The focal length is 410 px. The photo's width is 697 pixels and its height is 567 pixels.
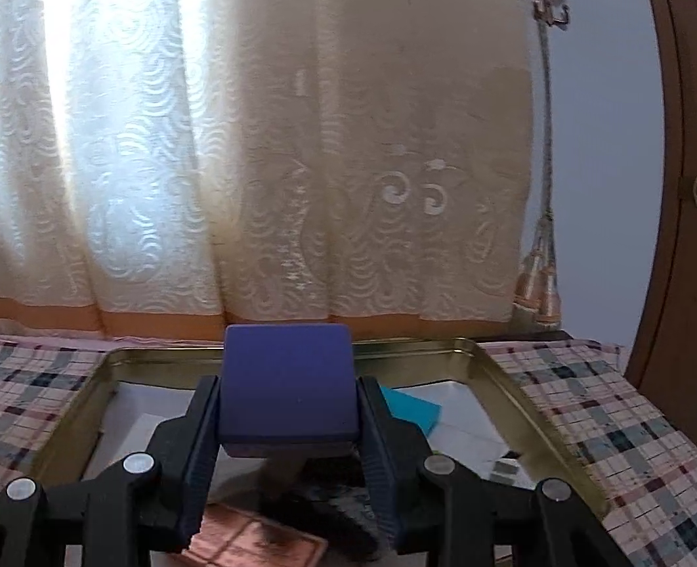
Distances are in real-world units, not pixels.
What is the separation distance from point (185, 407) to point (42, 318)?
0.246 metres

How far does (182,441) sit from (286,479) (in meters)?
0.127

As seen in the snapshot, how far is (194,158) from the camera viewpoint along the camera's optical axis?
12.94 inches

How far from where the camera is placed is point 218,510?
17.3cm

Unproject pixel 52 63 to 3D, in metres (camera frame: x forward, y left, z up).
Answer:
(0.268, 0.275, 0.218)

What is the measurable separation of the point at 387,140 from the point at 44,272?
37.4 cm

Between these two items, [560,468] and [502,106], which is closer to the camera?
[560,468]

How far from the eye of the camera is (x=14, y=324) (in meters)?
0.364

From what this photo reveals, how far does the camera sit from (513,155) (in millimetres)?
361

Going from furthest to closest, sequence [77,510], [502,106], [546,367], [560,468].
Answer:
[546,367] > [502,106] > [560,468] > [77,510]

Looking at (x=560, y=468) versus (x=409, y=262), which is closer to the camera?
(x=560, y=468)

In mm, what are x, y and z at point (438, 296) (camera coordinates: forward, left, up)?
(414, -94, -14)

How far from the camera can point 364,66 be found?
312mm

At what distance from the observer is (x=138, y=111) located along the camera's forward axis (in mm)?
293

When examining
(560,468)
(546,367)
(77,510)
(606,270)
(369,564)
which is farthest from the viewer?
(606,270)

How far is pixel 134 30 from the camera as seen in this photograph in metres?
0.265

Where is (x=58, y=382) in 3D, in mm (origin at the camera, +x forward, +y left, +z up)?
(290, 260, -93)

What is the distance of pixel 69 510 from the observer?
5.6 cm

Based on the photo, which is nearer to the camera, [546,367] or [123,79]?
[123,79]

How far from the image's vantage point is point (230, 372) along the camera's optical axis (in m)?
0.109

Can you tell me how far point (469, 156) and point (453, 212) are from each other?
57 millimetres

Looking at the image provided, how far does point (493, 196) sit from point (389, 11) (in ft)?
0.648

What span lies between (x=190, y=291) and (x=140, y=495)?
0.331 meters
